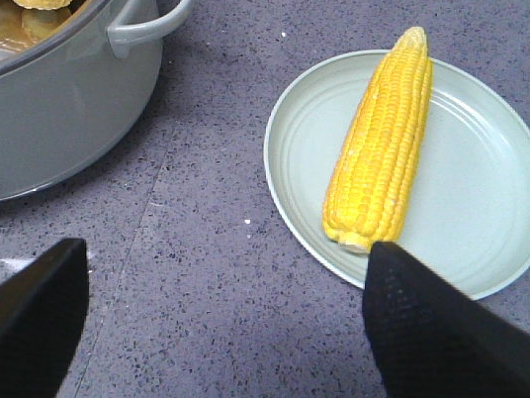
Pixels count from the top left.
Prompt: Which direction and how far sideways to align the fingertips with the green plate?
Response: 17.1 cm right

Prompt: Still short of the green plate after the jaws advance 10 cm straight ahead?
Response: yes

